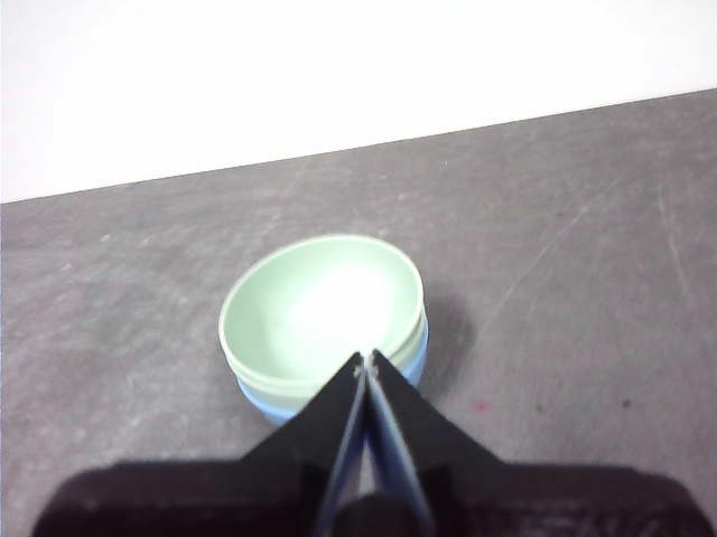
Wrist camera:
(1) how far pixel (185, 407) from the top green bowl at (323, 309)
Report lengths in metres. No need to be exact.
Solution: 0.14 metres
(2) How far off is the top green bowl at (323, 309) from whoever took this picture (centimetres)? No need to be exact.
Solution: 40 centimetres
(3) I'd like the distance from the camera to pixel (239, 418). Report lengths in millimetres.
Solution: 382 millimetres
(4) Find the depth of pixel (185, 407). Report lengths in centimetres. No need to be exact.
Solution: 40 centimetres
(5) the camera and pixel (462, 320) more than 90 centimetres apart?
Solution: no
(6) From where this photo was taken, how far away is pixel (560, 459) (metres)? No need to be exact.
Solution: 0.30 metres
